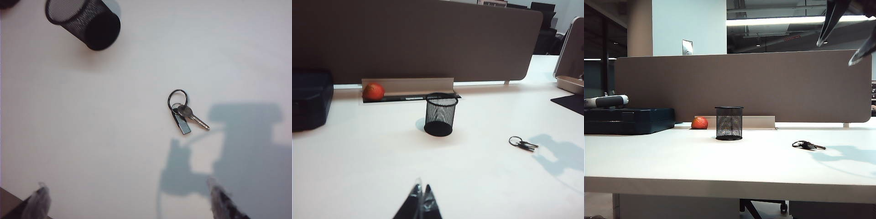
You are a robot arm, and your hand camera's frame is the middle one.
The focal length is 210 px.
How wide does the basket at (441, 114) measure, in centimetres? Something like 7.9 cm.
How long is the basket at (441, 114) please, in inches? About 4.9 in, I think.
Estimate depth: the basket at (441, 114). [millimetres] The basket at (441, 114) sits about 547 mm away.
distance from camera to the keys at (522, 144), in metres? Its depth is about 0.572 m.
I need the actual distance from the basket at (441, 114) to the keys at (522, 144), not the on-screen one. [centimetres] Somewhere around 23.9 cm.
